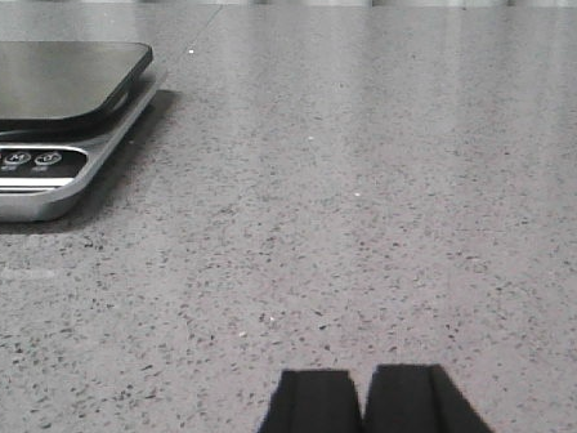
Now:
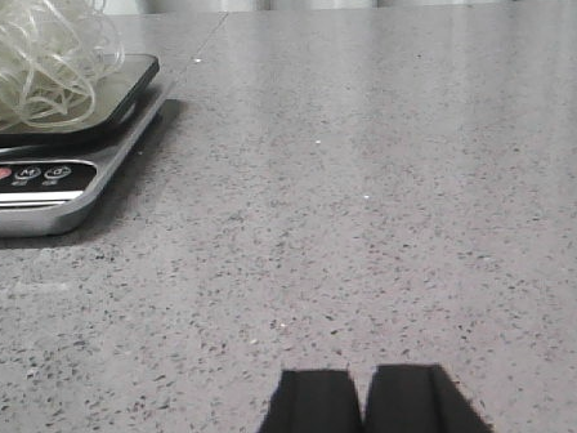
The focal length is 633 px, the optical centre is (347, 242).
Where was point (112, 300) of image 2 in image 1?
[100, 289]
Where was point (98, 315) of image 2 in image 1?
[86, 302]
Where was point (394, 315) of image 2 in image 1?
[383, 312]
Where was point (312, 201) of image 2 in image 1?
[303, 197]
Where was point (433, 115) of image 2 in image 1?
[425, 115]
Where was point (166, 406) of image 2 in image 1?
[153, 396]
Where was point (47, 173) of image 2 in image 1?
[36, 159]
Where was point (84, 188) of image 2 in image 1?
[74, 176]
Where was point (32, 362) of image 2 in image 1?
[18, 348]
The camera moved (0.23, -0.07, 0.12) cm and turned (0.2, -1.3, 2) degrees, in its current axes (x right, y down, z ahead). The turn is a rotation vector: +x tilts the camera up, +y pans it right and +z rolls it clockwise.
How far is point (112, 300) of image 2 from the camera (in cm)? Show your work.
In image 1: (100, 289)
Lens distortion: small
Corrected for the turn = (100, 289) rotated by (-0.2, 1.3, -2) degrees = (118, 299)
Shift in x = 118 - 112 = 6 px, too small to triangulate
Depth ~ 26.1 cm
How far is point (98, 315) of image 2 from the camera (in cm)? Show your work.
In image 1: (86, 302)
Lens distortion: small
Corrected for the turn = (86, 302) rotated by (-0.2, 1.3, -2) degrees = (105, 312)
Shift in x = 105 - 98 = 7 px, too small to triangulate
Depth ~ 25.3 cm
